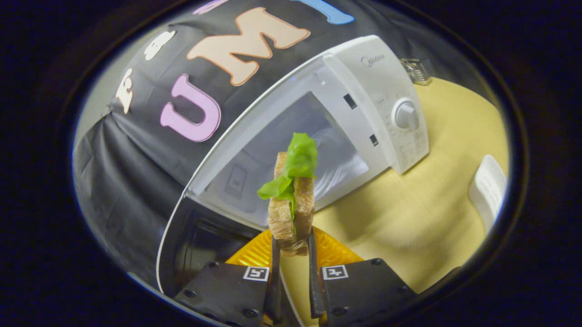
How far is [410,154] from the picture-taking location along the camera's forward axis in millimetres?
188

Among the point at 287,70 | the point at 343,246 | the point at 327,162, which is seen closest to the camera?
the point at 343,246

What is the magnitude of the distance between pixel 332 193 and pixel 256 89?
1.497 ft

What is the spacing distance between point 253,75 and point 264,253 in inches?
21.48

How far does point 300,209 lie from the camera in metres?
0.101

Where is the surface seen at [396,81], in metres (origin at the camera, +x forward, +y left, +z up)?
(0.116, -0.133, 0.124)

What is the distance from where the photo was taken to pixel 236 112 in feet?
1.587

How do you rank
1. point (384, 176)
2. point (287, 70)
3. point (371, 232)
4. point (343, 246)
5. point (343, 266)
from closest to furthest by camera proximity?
point (343, 266) < point (343, 246) < point (371, 232) < point (384, 176) < point (287, 70)

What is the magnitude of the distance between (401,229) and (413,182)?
99mm

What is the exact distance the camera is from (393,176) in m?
0.234

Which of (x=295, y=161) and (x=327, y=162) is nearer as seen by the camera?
(x=295, y=161)

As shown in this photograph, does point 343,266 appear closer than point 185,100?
Yes

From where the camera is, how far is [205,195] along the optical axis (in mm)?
228

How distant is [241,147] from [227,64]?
445 millimetres

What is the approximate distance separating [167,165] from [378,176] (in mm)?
951

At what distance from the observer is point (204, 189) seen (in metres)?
0.229

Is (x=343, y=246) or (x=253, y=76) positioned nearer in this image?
(x=343, y=246)

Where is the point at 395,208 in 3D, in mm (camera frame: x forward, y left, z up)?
(195, -180, -81)

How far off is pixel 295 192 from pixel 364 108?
0.151m

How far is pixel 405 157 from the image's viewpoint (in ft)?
0.634

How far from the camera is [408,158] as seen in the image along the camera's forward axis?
7.64 inches

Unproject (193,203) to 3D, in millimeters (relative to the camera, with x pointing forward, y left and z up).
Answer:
(202, 169, -71)

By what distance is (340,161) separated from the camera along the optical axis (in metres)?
0.286
